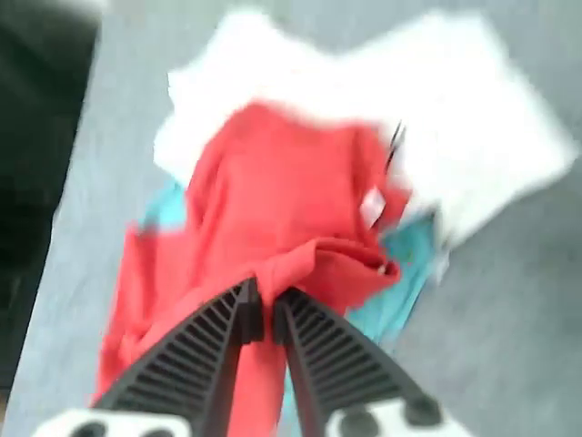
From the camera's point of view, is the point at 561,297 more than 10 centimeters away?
Yes
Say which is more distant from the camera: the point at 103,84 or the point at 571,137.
Of the two, the point at 103,84 and the point at 571,137, the farther is the point at 103,84.
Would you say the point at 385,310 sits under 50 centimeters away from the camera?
Yes
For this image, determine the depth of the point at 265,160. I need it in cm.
The scene depth at the point at 265,160 is 24.5 centimeters.
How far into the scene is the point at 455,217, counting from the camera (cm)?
The scene depth at the point at 455,217 is 26.0 centimeters.
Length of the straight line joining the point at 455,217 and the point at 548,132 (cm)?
The straight-line distance between the point at 455,217 and the point at 548,132 is 8.2 centimeters.
